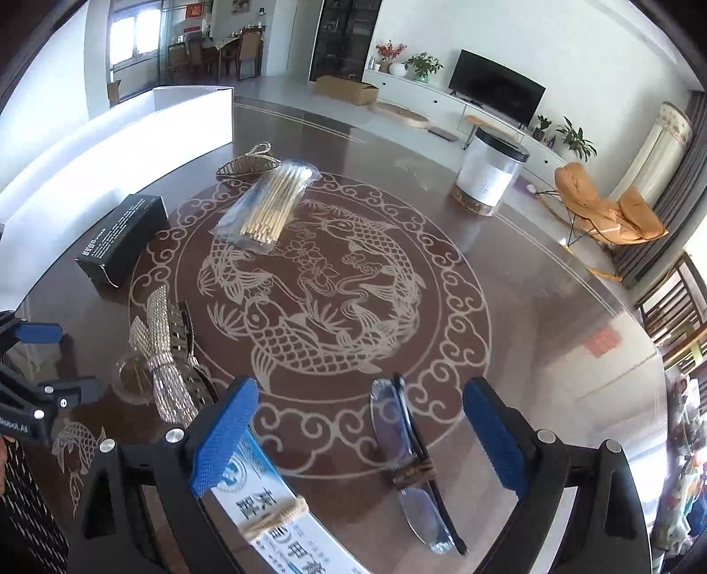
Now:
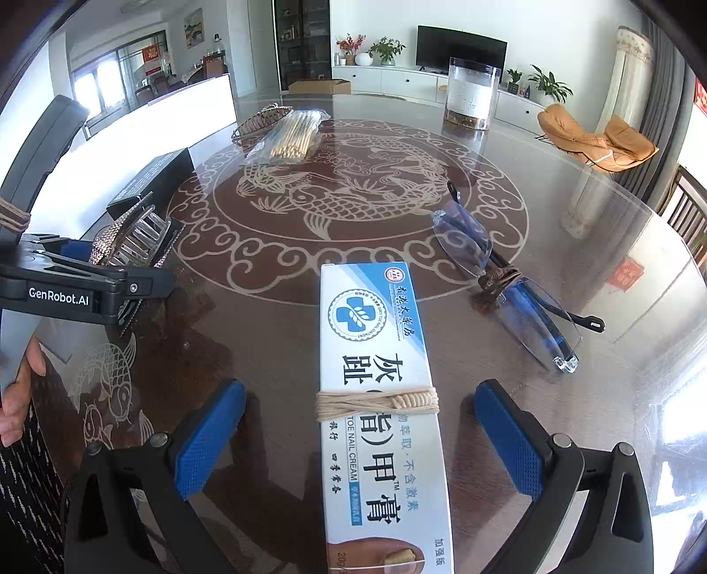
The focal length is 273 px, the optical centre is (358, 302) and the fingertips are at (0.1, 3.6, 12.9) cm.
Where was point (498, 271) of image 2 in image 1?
[409, 469]
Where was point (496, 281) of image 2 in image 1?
[404, 479]
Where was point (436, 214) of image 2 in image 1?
[377, 383]
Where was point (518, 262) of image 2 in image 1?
[444, 443]
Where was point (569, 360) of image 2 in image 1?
[444, 543]
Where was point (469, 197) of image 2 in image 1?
[429, 346]
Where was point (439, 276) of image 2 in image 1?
[359, 455]
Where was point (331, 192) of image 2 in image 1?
[286, 318]
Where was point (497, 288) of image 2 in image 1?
[402, 485]
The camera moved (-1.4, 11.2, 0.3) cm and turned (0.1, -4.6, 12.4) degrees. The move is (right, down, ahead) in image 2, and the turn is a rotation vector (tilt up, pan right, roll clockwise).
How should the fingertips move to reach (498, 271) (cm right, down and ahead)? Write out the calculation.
Match in image 1: (409, 469)
Lens distortion: too large to triangulate
Depth by eye ≈ 13.7 cm
Right of the camera ≈ 7.8 cm
Down from the camera ≈ -1.8 cm
From the fingertips = (right, down, depth) - fingertips = (7.8, -1.8, 13.7) - (0.1, 3.6, 12.9) = (7.7, -5.4, 0.8) cm
If I closed now, would that point be between the fingertips? no
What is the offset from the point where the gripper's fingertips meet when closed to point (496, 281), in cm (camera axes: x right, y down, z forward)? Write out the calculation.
Match in image 1: (404, 479)
Lens distortion: too large to triangulate
Depth by eye ≈ 13.5 cm
Right of the camera ≈ 7.6 cm
Down from the camera ≈ -1.2 cm
From the fingertips = (right, down, depth) - fingertips = (7.6, -1.2, 13.5) - (0.1, 3.6, 12.9) = (7.5, -4.8, 0.6) cm
If I closed now, would that point be between the fingertips? no
